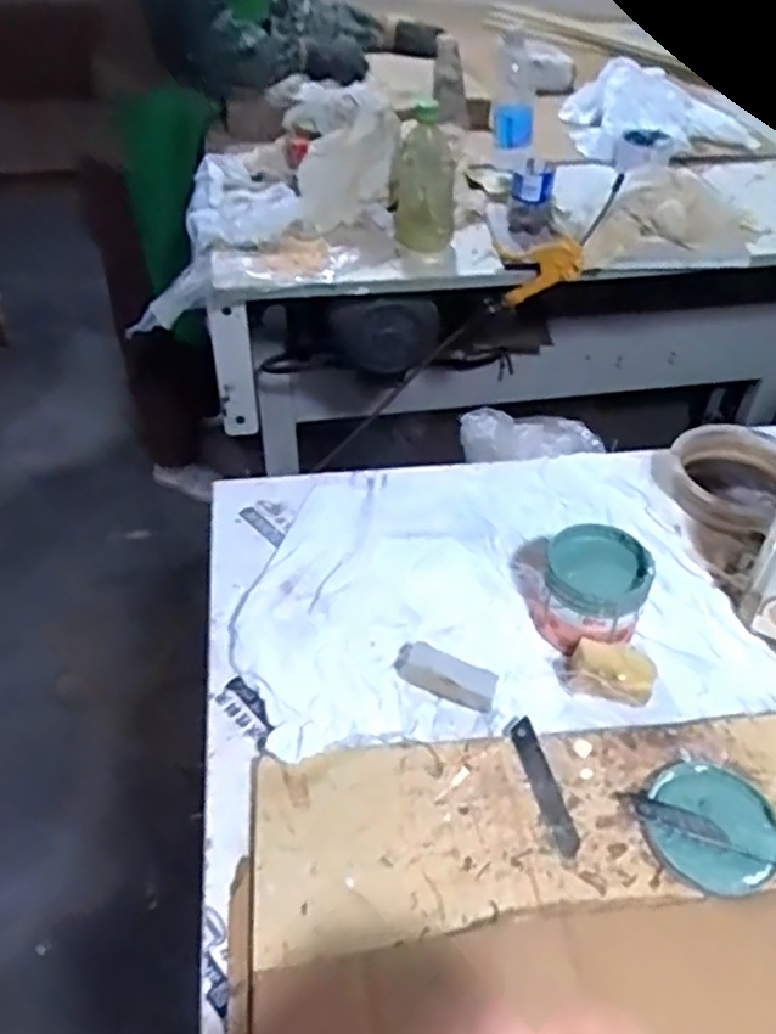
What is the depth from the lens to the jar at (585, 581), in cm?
62.8
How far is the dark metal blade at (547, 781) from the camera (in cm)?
53.1
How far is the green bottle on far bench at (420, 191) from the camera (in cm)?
108.0
